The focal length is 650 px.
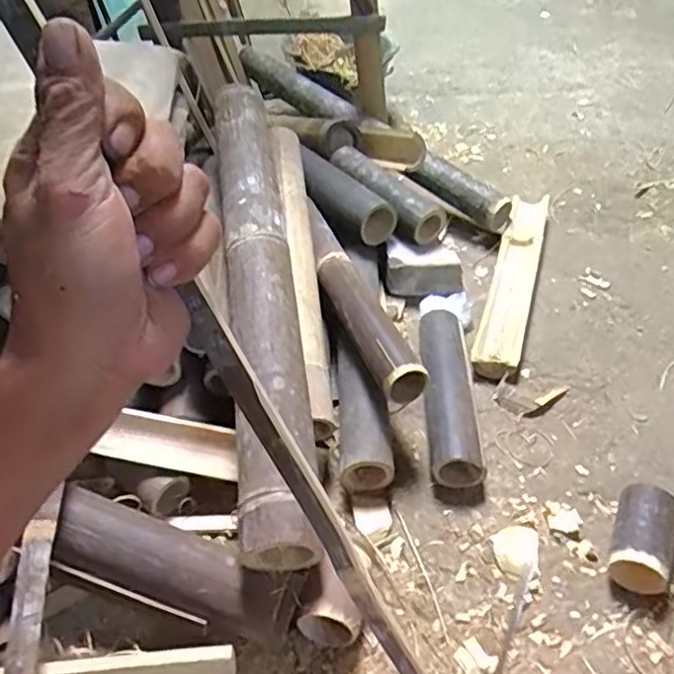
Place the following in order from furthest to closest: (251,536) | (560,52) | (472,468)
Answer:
(560,52), (472,468), (251,536)

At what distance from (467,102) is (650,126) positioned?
0.414 m

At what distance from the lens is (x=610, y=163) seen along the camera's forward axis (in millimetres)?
1308

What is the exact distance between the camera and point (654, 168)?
4.239ft

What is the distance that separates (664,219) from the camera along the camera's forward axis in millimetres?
1171

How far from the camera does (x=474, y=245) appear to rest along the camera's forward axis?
113.8 centimetres

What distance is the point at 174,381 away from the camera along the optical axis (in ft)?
2.682

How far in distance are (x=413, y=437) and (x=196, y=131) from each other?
849mm

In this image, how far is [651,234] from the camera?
113.8 centimetres

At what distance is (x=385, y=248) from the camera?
104.1 cm

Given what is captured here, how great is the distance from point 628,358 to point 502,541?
364 mm

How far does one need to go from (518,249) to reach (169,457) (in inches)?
26.14

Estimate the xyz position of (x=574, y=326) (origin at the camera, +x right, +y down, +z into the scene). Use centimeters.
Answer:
(36.1, -1.6, 98.0)

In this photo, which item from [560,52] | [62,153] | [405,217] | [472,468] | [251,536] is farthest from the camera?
[560,52]

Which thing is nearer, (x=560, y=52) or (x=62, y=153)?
(x=62, y=153)

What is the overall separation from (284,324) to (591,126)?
1012 millimetres

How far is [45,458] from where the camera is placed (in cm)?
25.8

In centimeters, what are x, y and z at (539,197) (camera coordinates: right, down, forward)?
(37.9, -26.3, 121.2)

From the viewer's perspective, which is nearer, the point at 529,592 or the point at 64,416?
the point at 64,416

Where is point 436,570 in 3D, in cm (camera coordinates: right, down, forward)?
(10.9, 25.7, 71.1)

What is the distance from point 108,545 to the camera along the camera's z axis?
2.084 feet

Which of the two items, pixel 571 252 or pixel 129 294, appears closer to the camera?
pixel 129 294

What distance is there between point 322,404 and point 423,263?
13.24 inches
